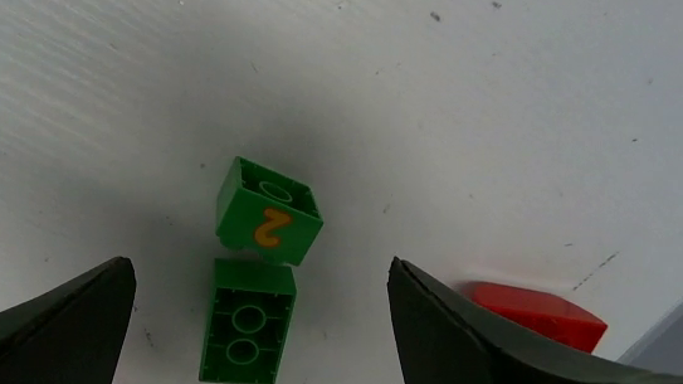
(1) Looking at this image, is the red lego at (547,314) placed to the right or the left of the green brick at (253,293)?
Solution: Right
(2) Based on the photo, is the green brick at (253,293) too wide to grip with fingers that open to 7.6 cm?
Solution: No
